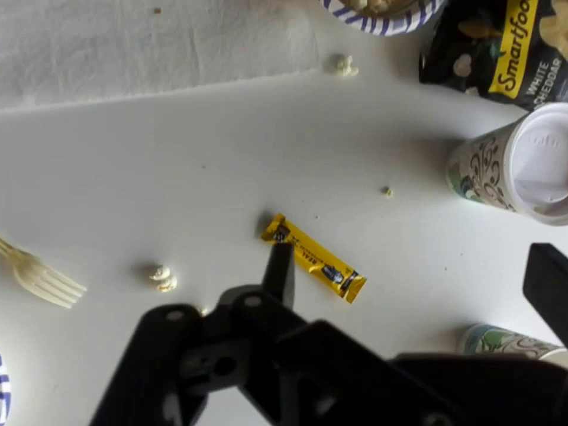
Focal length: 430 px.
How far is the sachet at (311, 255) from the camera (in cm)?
41.1
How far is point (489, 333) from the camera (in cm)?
43.6
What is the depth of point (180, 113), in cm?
38.1
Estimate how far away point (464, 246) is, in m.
0.452
